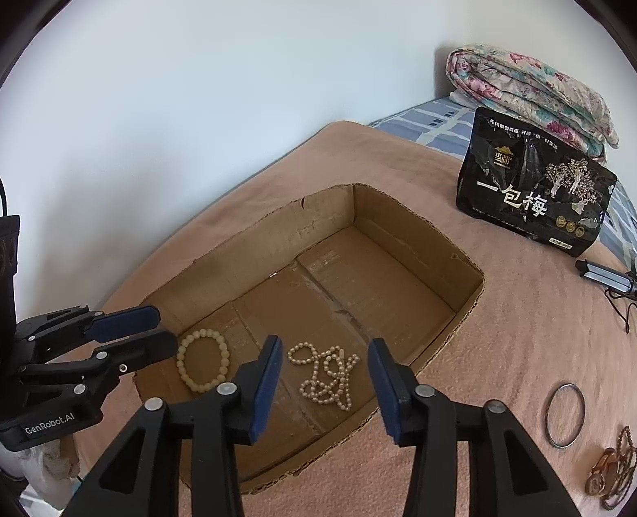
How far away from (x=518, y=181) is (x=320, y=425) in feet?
1.136

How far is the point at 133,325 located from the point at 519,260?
39.8 cm

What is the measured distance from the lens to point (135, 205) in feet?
0.912

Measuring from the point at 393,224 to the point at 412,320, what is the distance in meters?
0.093

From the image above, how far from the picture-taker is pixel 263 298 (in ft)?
0.790

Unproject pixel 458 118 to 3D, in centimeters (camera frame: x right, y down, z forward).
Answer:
(44.6, -46.2, 62.6)

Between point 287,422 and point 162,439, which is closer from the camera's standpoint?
point 162,439

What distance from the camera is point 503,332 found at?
190 millimetres

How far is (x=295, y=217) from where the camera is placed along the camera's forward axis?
0.800 ft

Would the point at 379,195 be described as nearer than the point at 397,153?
Yes

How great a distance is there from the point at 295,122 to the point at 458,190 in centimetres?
31.3

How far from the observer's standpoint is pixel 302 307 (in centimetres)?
22.9

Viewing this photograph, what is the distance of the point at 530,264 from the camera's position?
0.775ft

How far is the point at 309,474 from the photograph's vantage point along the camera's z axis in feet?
0.454

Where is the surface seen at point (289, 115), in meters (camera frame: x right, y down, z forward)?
(-0.053, -0.263, 0.406)

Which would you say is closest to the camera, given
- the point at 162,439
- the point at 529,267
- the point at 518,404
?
the point at 162,439

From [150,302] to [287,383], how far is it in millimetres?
140

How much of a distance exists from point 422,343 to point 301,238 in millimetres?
157

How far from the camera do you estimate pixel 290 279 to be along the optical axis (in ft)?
0.824

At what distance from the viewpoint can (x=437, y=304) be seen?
0.214m

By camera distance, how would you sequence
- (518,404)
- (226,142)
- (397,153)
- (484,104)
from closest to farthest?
(518,404) → (226,142) → (397,153) → (484,104)

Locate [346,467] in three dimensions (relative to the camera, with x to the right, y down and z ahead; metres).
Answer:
(0.021, 0.157, 0.139)

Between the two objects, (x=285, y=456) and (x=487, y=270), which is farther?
(x=487, y=270)
